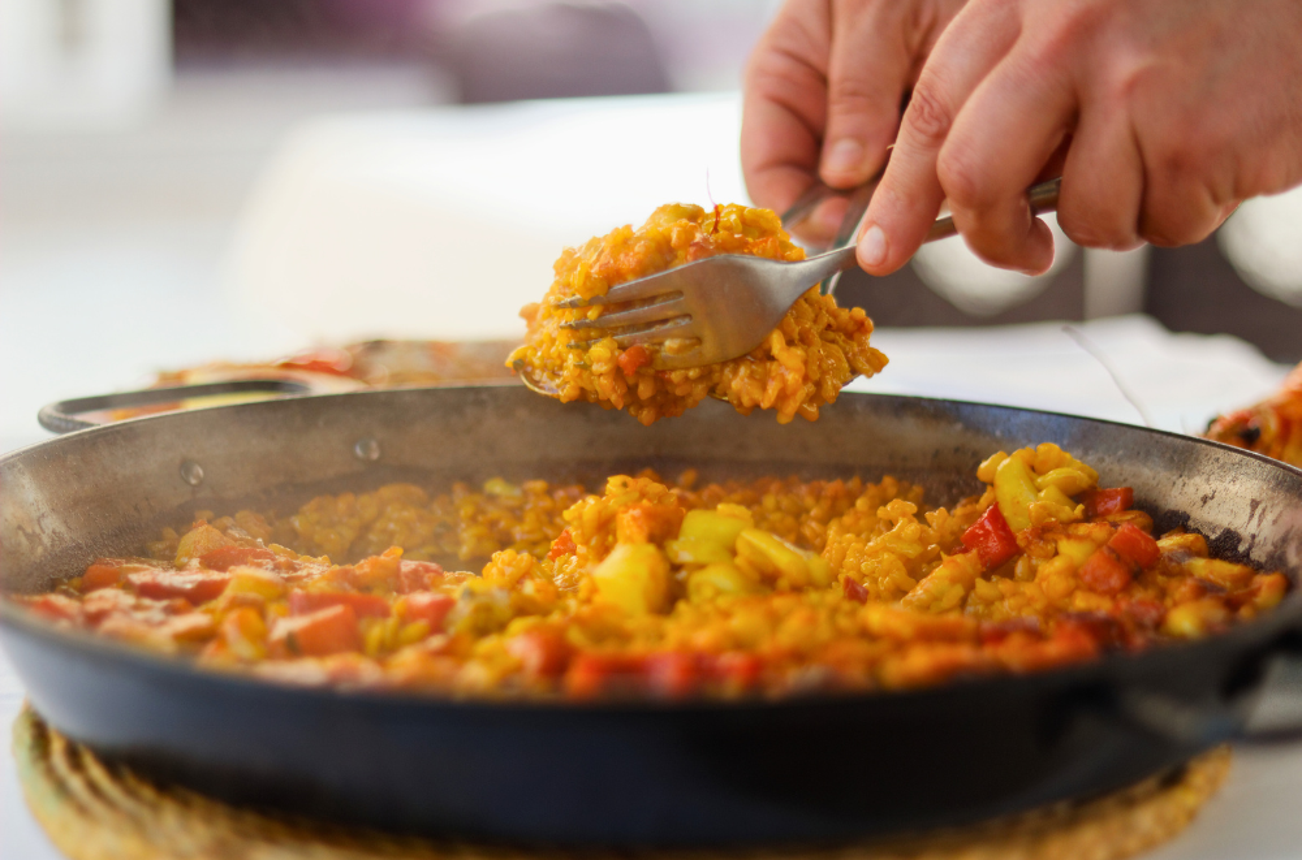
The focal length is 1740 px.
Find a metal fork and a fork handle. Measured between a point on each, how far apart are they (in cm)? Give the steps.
Metal fork: at (725, 299), depth ≈ 48.7 cm
Fork handle: at (938, 229), depth ≈ 51.4 cm
Gap across the image ≈ 6.8 cm
Depth gap = 51.4 - 48.7 = 2.7 cm
Straight-line distance = √(gap across the image² + depth gap²) = √(6.8² + 2.7²) = 7.3 cm
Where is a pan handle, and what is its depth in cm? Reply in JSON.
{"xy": [154, 397], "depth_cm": 59.9}
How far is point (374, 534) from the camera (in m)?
0.563
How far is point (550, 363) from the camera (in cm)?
51.6
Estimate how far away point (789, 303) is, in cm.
49.5
